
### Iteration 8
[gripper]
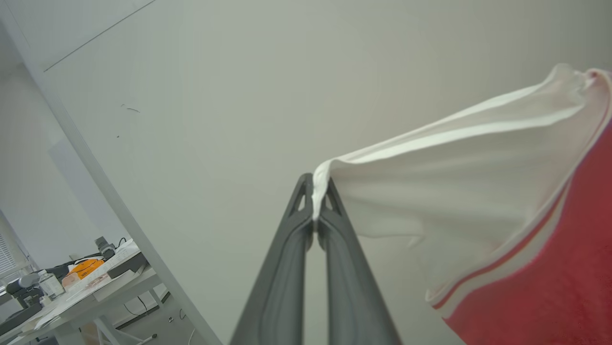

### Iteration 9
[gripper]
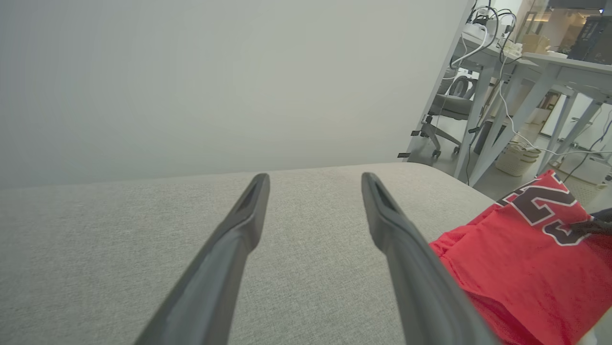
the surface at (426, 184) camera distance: 51 centimetres
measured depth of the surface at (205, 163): 60 centimetres
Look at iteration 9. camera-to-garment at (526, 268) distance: 26 centimetres
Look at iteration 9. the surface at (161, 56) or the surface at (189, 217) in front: The surface at (189, 217)
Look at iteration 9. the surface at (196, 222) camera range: 28 centimetres
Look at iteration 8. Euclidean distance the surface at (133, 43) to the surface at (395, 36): 43 centimetres
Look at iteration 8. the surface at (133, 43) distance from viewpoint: 36 centimetres
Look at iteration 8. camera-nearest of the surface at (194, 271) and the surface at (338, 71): The surface at (338, 71)
